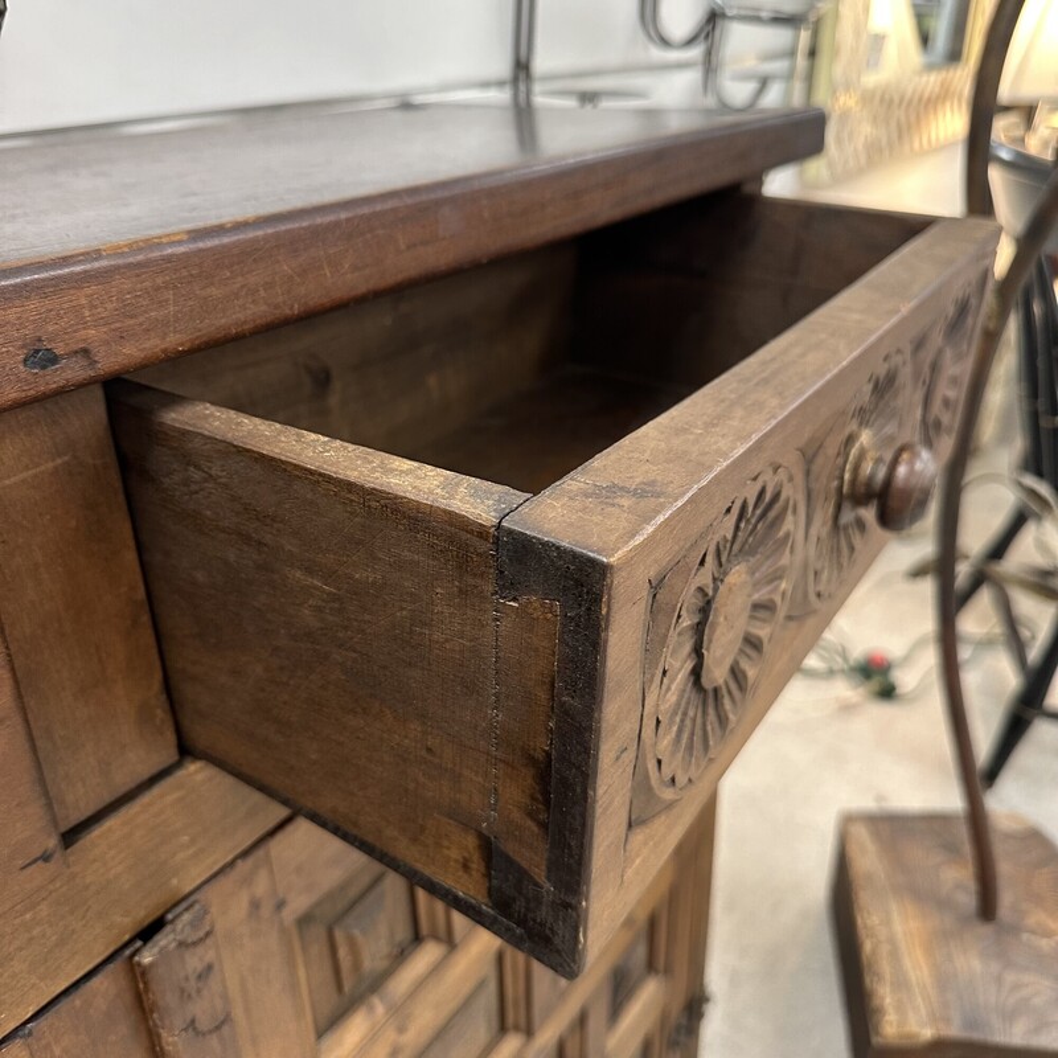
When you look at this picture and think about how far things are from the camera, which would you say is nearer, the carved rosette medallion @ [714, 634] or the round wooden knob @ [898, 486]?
From the camera's viewpoint, the closer of the carved rosette medallion @ [714, 634] and the round wooden knob @ [898, 486] is the carved rosette medallion.
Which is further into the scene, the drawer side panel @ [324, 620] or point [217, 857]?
As for the drawer side panel @ [324, 620] and point [217, 857], the farther away is point [217, 857].
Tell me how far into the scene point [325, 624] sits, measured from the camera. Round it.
The distance from the camera to point [325, 624] is 51 cm.
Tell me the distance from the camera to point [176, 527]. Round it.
The distance from the camera to point [176, 527] is 53 cm.
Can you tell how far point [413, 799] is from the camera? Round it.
The camera depth at point [413, 799] is 52 cm.
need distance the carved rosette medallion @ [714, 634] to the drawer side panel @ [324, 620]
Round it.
Straight-line distance, the carved rosette medallion @ [714, 634] to the drawer side panel @ [324, 620]: 13 cm.
